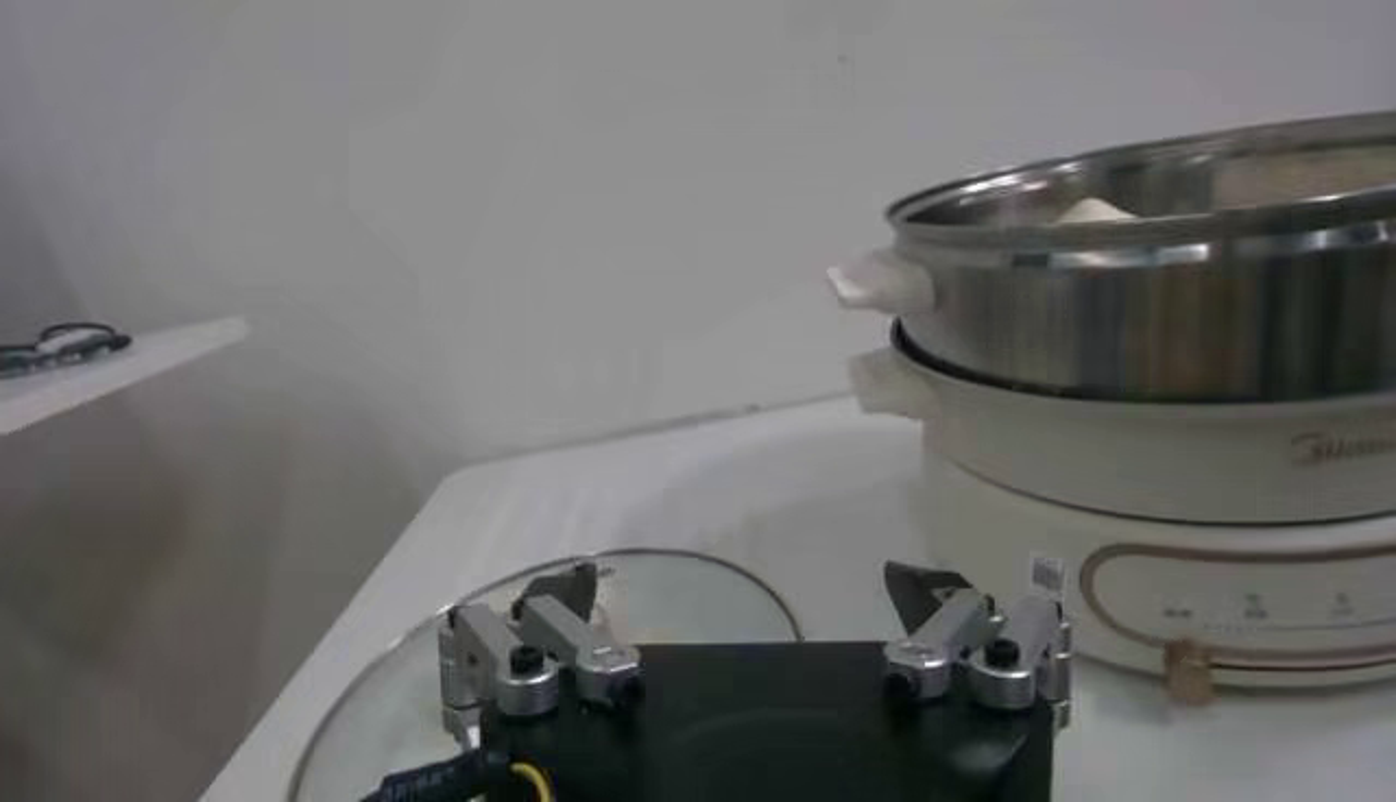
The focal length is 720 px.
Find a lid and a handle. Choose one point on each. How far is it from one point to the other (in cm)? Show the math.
Lid: at (677, 598), depth ≈ 47.2 cm
Handle: at (880, 282), depth ≈ 36.0 cm
Offset in the image plane ≈ 21.6 cm
Depth offset = 47.2 − 36.0 = 11.2 cm
Straight-line distance = √(offset in the image plane² + depth offset²) = √(21.6² + 11.2²) = 24.3 cm
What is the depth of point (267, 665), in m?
0.876
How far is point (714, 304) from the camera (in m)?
0.726
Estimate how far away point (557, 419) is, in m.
0.766
